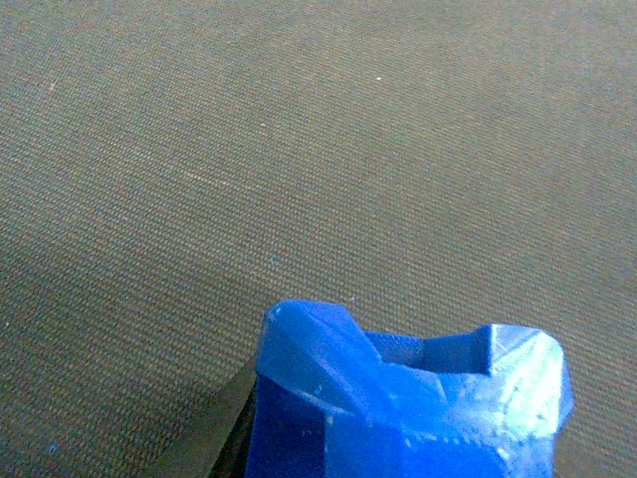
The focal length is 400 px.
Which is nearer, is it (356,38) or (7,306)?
(7,306)

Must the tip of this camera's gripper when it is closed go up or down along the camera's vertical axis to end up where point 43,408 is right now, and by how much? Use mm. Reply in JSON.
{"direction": "down", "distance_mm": 25}

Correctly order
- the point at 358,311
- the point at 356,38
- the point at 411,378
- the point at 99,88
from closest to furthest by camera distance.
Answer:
the point at 411,378, the point at 358,311, the point at 99,88, the point at 356,38

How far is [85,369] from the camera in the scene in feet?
0.394

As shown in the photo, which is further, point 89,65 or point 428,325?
point 89,65

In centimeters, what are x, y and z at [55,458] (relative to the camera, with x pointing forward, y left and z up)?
(10.7, 7.4, -5.8)

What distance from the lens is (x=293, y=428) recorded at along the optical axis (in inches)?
2.83

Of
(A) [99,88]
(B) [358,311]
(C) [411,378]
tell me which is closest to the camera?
(C) [411,378]

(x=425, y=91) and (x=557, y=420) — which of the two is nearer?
(x=557, y=420)

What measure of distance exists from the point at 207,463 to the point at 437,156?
0.508 ft

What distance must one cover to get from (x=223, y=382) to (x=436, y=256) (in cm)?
8.7

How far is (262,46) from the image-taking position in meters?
0.205

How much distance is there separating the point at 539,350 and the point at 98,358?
0.397ft

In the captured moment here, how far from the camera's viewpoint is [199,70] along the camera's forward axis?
0.189 metres

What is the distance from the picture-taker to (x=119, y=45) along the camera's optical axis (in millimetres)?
195

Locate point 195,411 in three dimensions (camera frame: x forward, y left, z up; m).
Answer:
(0.115, 0.038, -0.048)

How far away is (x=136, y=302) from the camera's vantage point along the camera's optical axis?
0.423ft

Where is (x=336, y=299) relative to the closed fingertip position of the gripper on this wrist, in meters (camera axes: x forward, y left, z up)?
(0.049, 0.005, 0.003)

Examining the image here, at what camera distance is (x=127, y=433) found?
0.111 meters

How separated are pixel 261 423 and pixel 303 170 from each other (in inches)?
4.39

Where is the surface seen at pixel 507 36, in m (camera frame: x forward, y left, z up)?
(0.244, -0.111, 0.130)

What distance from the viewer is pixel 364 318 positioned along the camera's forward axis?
0.475 ft

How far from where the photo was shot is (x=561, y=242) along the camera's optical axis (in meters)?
0.175

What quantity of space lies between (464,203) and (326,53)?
10.9cm

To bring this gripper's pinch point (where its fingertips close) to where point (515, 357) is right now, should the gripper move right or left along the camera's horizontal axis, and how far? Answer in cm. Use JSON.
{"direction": "right", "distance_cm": 2.2}

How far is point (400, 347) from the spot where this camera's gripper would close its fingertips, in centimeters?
2.2

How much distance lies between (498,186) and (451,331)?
0.071 metres
